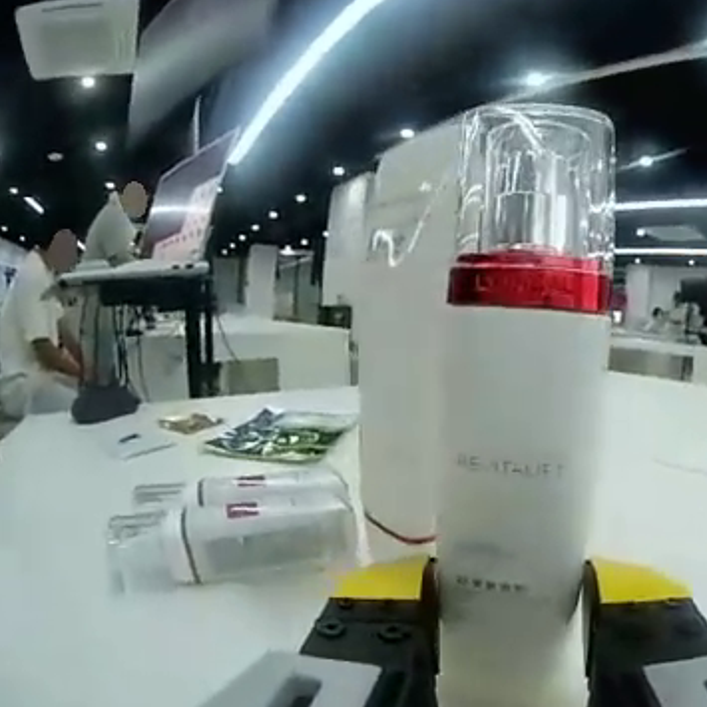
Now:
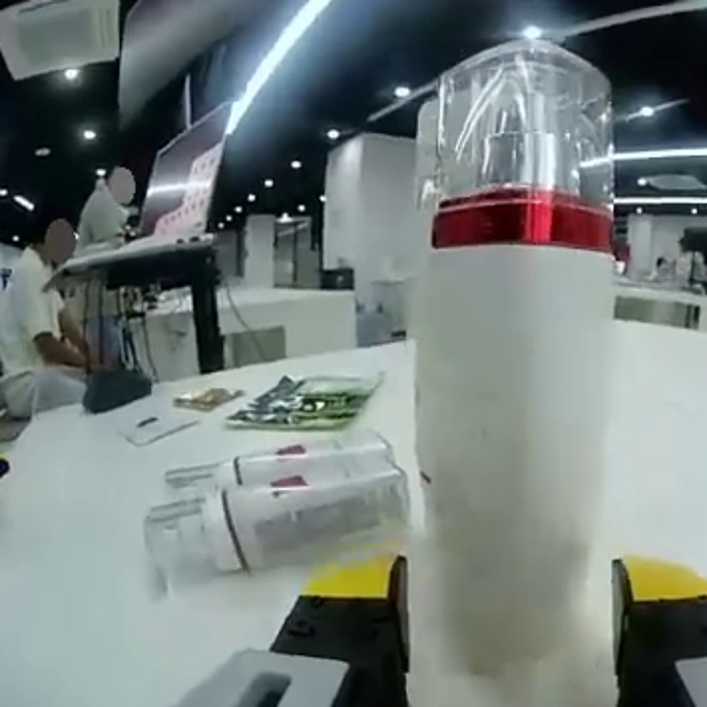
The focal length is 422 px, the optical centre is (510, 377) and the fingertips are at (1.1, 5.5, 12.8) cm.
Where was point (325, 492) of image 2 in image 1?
[274, 520]
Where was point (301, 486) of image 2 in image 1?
[254, 512]
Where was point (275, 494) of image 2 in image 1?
[229, 517]
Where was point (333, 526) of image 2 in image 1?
[278, 552]
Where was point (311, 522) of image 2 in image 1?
[258, 546]
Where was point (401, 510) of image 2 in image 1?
[346, 543]
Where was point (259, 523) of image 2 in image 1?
[210, 542]
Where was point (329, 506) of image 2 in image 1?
[276, 533]
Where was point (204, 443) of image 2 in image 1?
[178, 463]
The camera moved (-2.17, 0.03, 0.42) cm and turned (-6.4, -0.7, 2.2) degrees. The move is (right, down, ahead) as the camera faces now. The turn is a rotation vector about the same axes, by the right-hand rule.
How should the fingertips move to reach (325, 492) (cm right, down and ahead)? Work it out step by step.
In image 1: (274, 520)
Lens distortion: too large to triangulate
Depth ≈ 15.7 cm
Right of the camera ≈ -7.6 cm
Down from the camera ≈ 4.7 cm
Offset = (right, down, depth) − fingertips = (-7.6, 4.7, 15.7) − (1.1, 5.5, 12.8) = (-8.7, -0.8, 2.9) cm
If I closed now, would that point be between the fingertips? no
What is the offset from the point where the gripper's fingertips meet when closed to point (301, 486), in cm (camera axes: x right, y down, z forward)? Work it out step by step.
In image 1: (254, 512)
Lens distortion: too large to triangulate
Depth ≈ 15.4 cm
Right of the camera ≈ -8.6 cm
Down from the camera ≈ 4.5 cm
Offset = (right, down, depth) − fingertips = (-8.6, 4.5, 15.4) − (1.1, 5.5, 12.8) = (-9.7, -1.0, 2.6) cm
If I closed now, would that point be between the fingertips? no
